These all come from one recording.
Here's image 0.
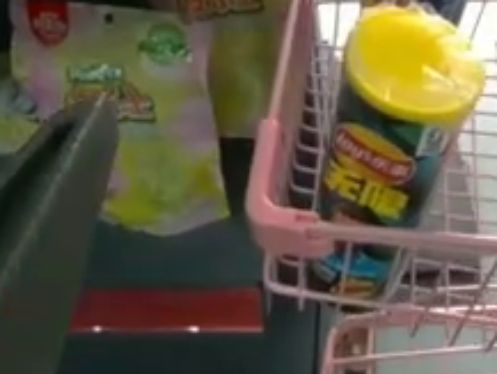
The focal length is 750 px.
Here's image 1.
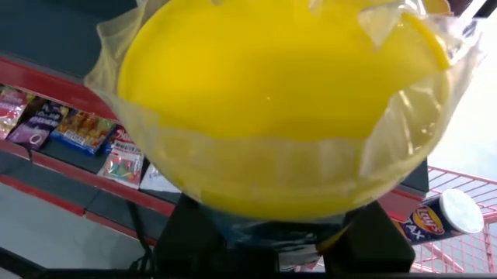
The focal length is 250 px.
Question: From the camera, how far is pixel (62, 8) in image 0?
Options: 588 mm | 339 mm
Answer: 588 mm

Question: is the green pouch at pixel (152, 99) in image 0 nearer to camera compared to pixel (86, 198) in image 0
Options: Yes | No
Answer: No

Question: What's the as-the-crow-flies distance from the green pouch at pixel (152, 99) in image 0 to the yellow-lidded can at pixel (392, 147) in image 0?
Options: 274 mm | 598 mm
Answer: 274 mm

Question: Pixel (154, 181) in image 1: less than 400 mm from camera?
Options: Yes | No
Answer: No

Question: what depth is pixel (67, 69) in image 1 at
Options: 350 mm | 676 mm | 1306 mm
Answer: 350 mm

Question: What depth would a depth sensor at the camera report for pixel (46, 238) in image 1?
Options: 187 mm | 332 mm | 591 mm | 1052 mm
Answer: 1052 mm

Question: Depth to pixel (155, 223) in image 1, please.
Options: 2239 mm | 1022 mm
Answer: 1022 mm

